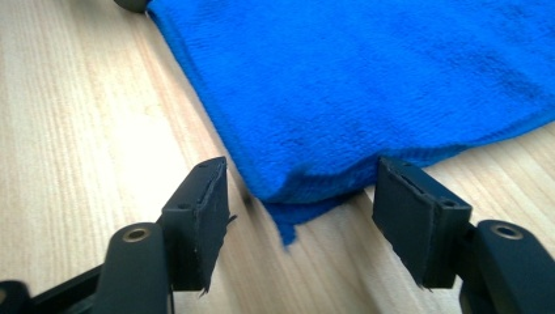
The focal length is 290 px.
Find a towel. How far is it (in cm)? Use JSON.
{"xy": [293, 196], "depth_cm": 9.2}
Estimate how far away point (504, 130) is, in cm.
12.1
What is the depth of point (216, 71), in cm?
12.2
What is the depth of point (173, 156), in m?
0.12
